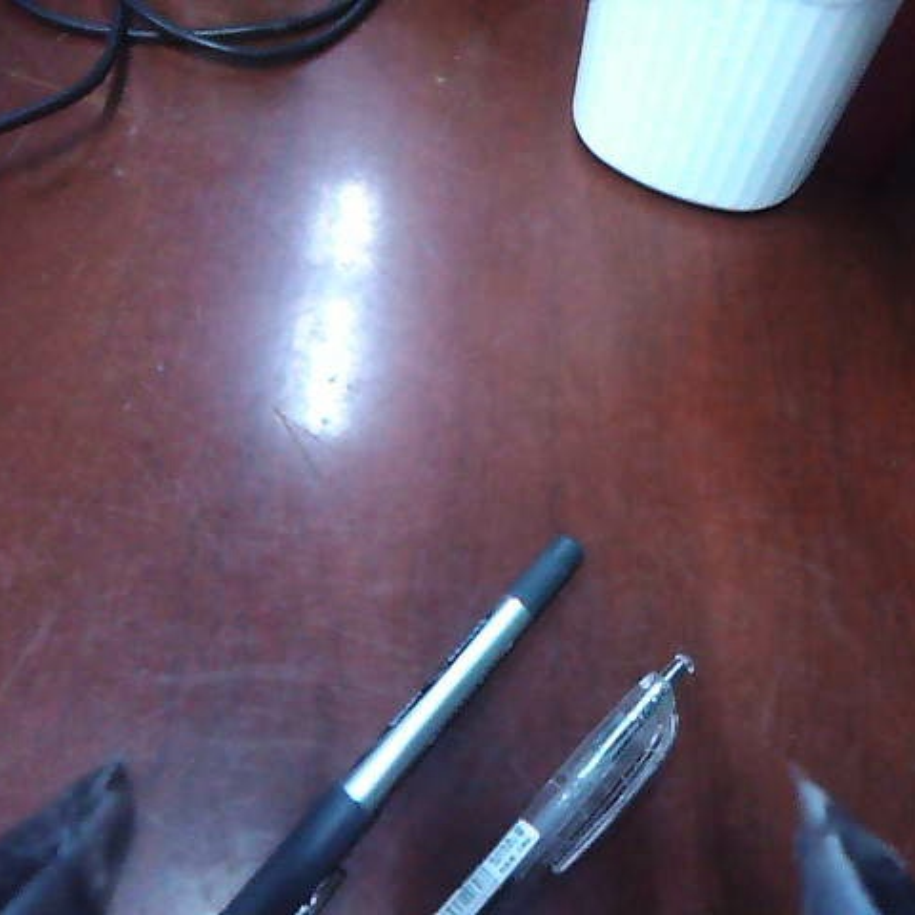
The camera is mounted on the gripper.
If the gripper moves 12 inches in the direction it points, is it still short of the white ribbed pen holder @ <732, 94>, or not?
no

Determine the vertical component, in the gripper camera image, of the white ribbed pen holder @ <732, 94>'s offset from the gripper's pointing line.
2.0 inches up

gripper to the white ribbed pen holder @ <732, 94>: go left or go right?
right

